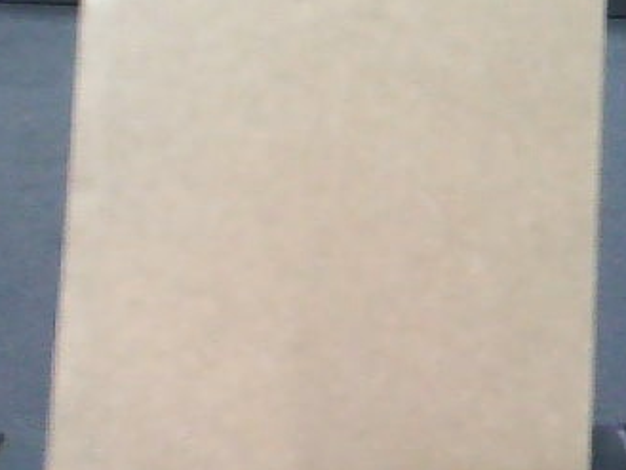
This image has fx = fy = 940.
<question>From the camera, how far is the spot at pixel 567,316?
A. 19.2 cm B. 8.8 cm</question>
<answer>B</answer>
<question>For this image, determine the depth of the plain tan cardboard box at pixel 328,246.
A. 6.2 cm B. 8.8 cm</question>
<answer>B</answer>
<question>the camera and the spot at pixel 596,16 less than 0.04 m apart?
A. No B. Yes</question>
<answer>A</answer>
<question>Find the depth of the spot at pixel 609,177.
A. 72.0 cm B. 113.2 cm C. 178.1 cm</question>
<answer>A</answer>
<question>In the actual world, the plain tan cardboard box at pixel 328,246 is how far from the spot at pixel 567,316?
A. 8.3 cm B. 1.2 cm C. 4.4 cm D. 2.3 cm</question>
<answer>D</answer>
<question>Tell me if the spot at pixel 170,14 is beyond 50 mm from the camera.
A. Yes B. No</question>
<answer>A</answer>
